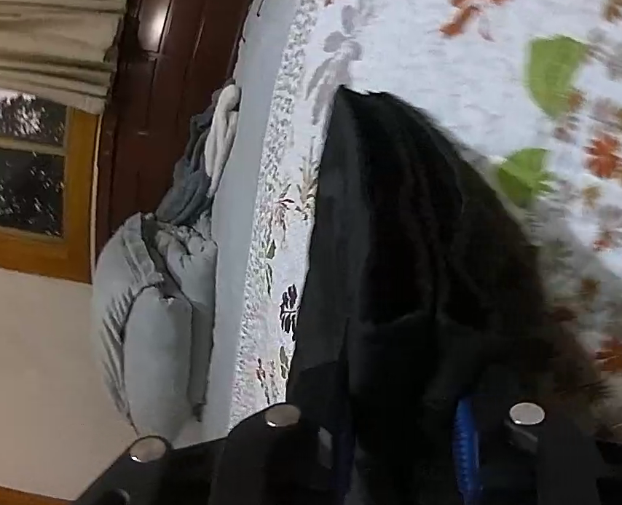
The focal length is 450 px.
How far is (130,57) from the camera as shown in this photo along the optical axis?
178.3 centimetres

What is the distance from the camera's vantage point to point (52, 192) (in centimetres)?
214.6

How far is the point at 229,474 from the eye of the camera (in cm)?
6.8

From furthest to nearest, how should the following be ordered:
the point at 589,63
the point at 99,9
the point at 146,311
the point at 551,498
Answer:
the point at 99,9
the point at 146,311
the point at 589,63
the point at 551,498

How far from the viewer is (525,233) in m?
0.139

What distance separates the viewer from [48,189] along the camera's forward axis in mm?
2137

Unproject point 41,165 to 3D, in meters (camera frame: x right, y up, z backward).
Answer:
(-1.484, 0.418, -2.072)

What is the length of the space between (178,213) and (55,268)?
45.73 inches

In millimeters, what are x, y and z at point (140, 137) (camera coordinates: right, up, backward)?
(-817, 510, -1947)

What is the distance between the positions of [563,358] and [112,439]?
253.0 cm

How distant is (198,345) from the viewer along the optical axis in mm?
1501

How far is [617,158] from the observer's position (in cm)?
10.2

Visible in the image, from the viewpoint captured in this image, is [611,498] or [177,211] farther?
[177,211]

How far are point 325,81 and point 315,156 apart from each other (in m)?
0.075

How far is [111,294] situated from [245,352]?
2.541ft

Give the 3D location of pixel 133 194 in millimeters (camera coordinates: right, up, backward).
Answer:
(-886, 263, -2076)

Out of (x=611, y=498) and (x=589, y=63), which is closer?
(x=611, y=498)

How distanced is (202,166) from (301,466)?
1584 millimetres

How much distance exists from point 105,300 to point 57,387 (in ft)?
4.347

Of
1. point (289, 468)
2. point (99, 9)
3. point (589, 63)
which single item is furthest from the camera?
point (99, 9)

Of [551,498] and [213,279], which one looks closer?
[551,498]

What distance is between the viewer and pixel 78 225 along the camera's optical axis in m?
2.196

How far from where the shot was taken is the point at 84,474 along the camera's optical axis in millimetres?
1866
